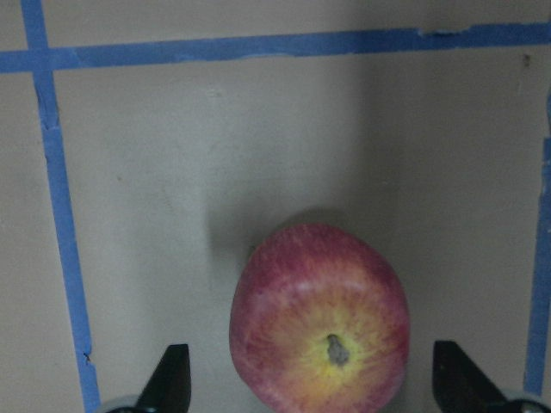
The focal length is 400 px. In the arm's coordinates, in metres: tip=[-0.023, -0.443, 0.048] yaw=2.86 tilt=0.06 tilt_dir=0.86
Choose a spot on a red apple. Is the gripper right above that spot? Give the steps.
Red apple: at (320, 320)
Spot straight below the gripper: (308, 351)
Error right in the picture ≈ 0.004 m
Error up in the picture ≈ 0.020 m
Picture right, in the arm's axes = (cos(yaw), sin(yaw)) = (cos(2.86), sin(2.86)) = (-0.961, 0.278)
Picture up, in the arm's axes = (-sin(yaw), cos(yaw)) = (-0.278, -0.961)
Move = error right × picture right + error up × picture up = 0.004 × (-0.961, 0.278) + 0.020 × (-0.278, -0.961) = (-0.009, -0.018) m
Goal = tip + move = (-0.023, -0.443) + (-0.009, -0.018) = (-0.032, -0.461) m
Length of the move = √((-0.009)² + (-0.018)²) = 0.02012 m
Lined up (within 0.02 m)? 0.02012 ≥ 0.02, so no
